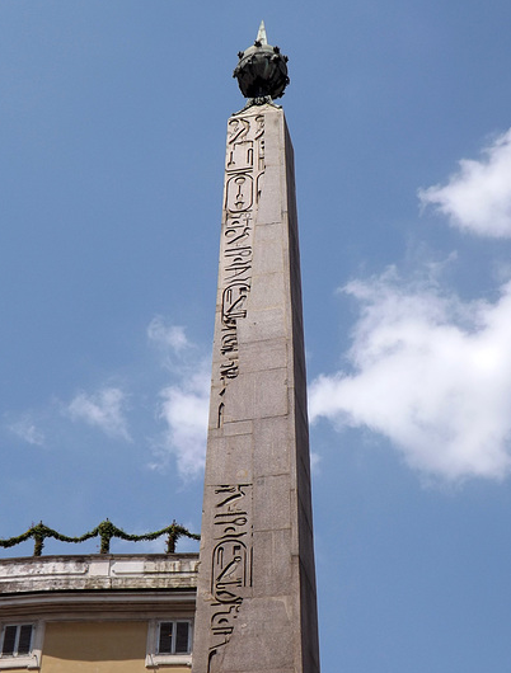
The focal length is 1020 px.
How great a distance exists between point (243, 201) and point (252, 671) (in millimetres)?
5398

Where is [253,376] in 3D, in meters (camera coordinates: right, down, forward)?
(-0.02, 0.37, 9.56)

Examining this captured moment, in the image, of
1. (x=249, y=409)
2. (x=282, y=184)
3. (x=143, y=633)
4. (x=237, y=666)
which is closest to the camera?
(x=237, y=666)

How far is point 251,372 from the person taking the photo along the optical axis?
31.5ft

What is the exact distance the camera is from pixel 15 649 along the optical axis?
19.4m

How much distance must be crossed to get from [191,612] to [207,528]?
37.7 ft

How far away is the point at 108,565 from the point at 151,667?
2311 millimetres

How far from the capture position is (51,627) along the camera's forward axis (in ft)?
64.0

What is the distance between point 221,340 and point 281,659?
3.36 meters

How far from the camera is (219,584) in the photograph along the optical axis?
8.14m

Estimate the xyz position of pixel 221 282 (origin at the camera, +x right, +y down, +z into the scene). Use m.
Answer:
(-0.35, -0.55, 10.50)

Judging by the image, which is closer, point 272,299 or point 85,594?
point 272,299

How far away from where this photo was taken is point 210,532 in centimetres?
847

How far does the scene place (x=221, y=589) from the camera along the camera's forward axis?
8.10 m

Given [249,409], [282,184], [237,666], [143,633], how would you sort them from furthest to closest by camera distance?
1. [143,633]
2. [282,184]
3. [249,409]
4. [237,666]

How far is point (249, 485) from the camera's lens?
8.73m

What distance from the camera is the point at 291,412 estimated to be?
9.22 metres

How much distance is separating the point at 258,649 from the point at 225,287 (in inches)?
155

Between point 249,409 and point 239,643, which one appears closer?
point 239,643

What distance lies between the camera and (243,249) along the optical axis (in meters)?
10.7

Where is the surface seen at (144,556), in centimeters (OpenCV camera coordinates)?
(-223, 443, 2048)

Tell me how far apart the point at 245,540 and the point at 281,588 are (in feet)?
1.78

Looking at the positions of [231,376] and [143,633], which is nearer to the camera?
[231,376]
